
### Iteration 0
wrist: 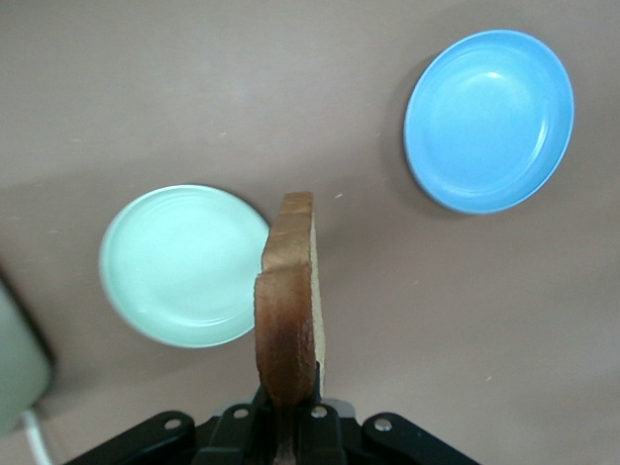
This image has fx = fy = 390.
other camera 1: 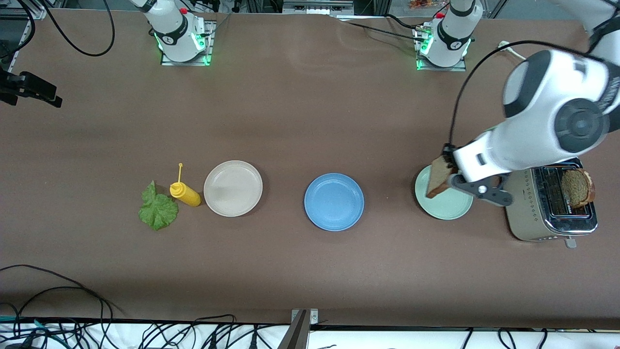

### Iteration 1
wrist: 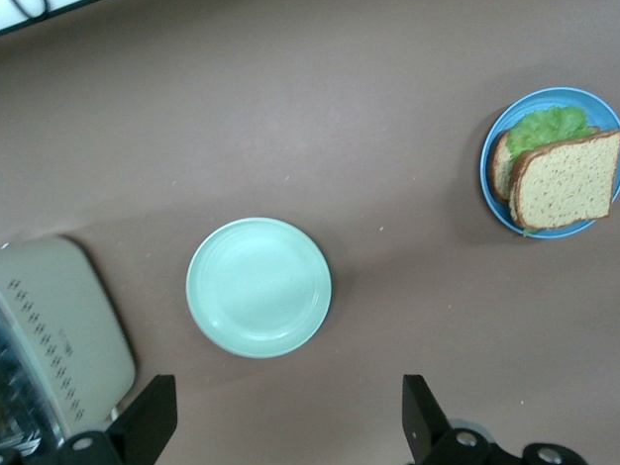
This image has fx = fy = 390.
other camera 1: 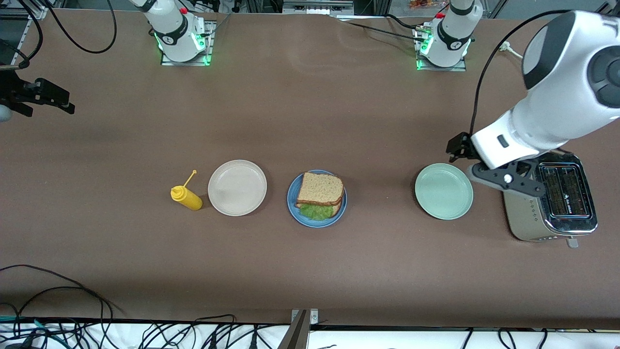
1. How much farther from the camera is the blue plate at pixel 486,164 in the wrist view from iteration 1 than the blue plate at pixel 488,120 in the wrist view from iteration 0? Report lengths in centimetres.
8.0 centimetres
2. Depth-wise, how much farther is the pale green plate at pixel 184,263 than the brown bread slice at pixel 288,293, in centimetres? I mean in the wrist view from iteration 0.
33.4 centimetres
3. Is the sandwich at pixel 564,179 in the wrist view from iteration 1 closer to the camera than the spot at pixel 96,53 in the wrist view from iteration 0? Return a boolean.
False
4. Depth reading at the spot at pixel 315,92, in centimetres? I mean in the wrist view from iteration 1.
51.4 centimetres
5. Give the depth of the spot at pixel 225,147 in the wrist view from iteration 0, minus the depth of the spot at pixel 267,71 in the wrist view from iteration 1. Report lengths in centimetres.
-7.8 centimetres
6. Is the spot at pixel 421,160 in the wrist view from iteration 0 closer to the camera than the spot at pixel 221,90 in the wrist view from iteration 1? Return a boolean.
True
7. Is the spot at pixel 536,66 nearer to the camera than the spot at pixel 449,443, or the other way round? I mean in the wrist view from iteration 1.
The spot at pixel 449,443
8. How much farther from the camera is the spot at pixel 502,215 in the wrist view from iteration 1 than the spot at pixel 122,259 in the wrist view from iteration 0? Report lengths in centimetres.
7.8 centimetres
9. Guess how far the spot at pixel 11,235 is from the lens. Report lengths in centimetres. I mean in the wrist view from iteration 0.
43.6 centimetres
